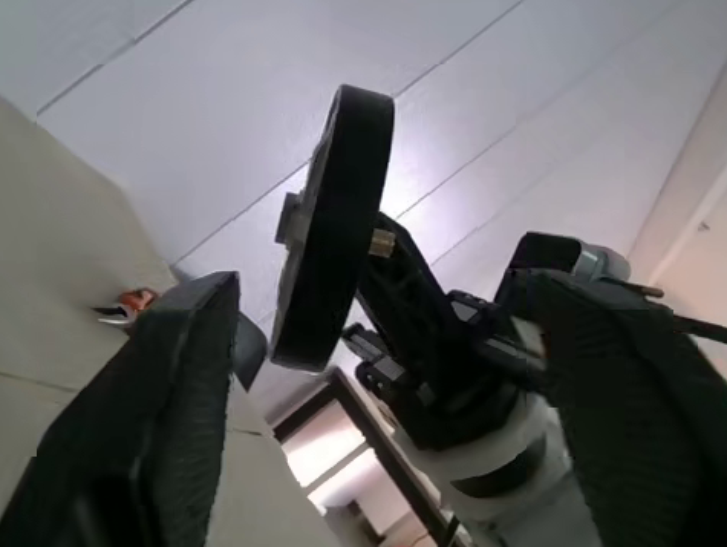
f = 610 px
For this image, determine the depth of pixel (400, 31). (Unit: cm)
About 85.5 cm
What's the distance to pixel (234, 29) from the camera position (cm)?
About 68.8 cm
Tell me by how much pixel (117, 86) is farther from the camera than pixel (424, 336). (Unit: cm)
About 42.8 cm
How much extra depth does pixel (251, 52) have over pixel (176, 382) (cm)?
About 66.5 cm
Where along the depth axis is pixel (233, 294), counting from the camera (cm)?
About 10.0 cm
Give the 3D distance separating pixel (176, 382) and pixel (233, 294). (Unit: cm)
About 3.4 cm
